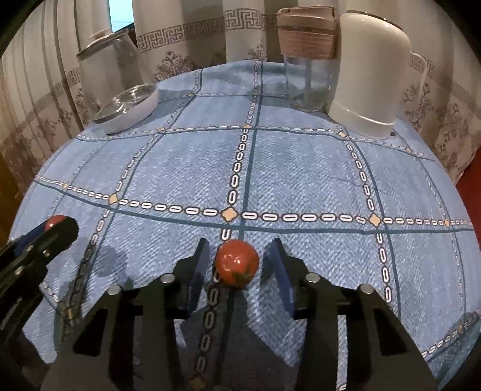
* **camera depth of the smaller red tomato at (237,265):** 0.099 m.
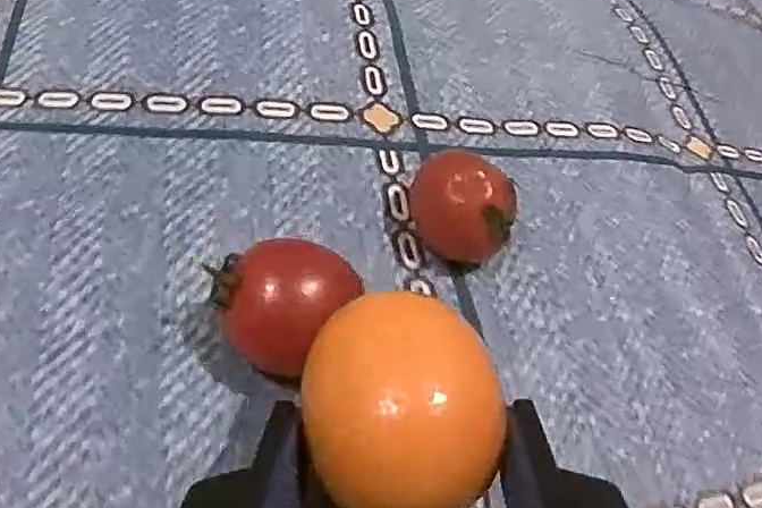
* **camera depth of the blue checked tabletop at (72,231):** 0.154 m.
